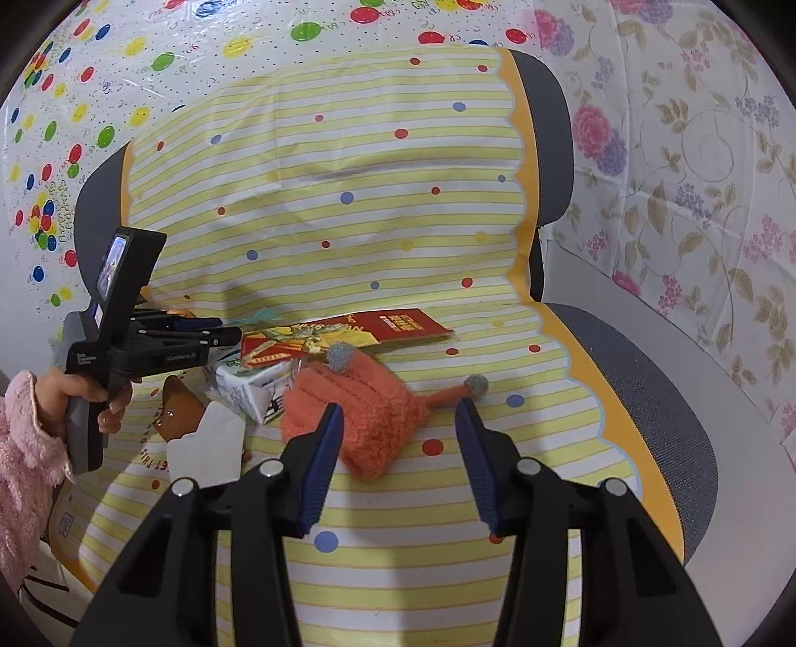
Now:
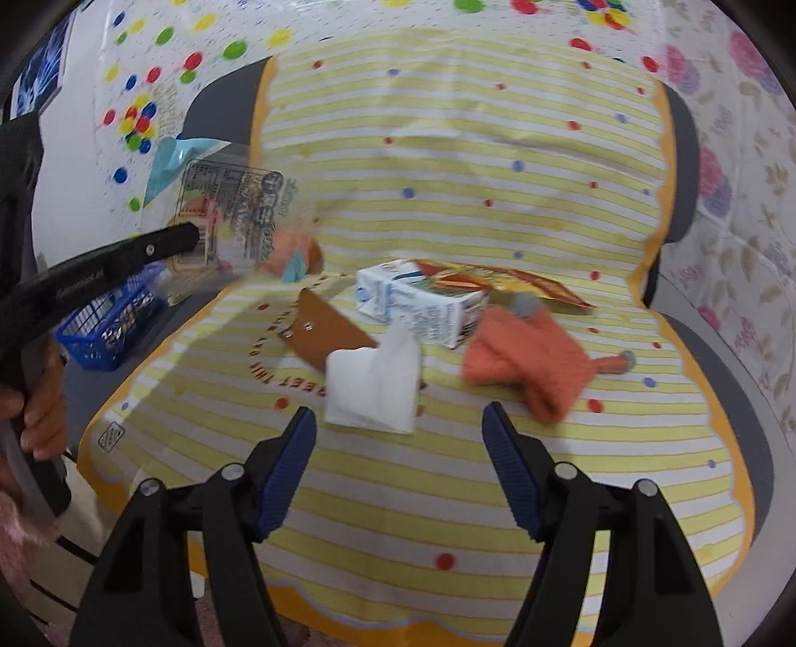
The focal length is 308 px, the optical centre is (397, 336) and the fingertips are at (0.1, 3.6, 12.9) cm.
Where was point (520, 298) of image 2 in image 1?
[330, 353]
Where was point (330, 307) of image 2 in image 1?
[188, 390]
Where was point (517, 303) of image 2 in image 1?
[330, 358]
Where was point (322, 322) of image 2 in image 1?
[178, 408]
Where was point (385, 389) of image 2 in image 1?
[212, 466]
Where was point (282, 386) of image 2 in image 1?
[156, 470]
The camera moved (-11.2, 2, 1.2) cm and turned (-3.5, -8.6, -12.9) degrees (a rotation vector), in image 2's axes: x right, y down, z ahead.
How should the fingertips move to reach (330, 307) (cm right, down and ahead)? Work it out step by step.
Match in image 1: (188, 390)
Lens distortion: too large to triangulate
Estimated depth ≈ 25.5 cm
Right of the camera = (x − centre x) × depth / focal length = (330 − 397) × 25.5 / 308 = -5.5 cm
Down from the camera = (y − centre y) × depth / focal length = (307 − 336) × 25.5 / 308 = -2.4 cm
From the fingertips = (right, down, depth) − fingertips = (-5.5, -2.4, 25.5) − (0.1, 3.6, 12.9) = (-5.6, -6.0, 12.6) cm
Between the fingers? no
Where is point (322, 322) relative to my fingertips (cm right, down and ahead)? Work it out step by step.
Match in image 1: (178, 408)
Lens distortion: too large to triangulate
Estimated depth ≈ 24.1 cm
Right of the camera = (x − centre x) × depth / focal length = (322 − 397) × 24.1 / 308 = -5.9 cm
Down from the camera = (y − centre y) × depth / focal length = (322 − 336) × 24.1 / 308 = -1.1 cm
From the fingertips = (right, down, depth) − fingertips = (-5.9, -1.1, 24.1) − (0.1, 3.6, 12.9) = (-6.0, -4.7, 11.2) cm
Between the fingers? no
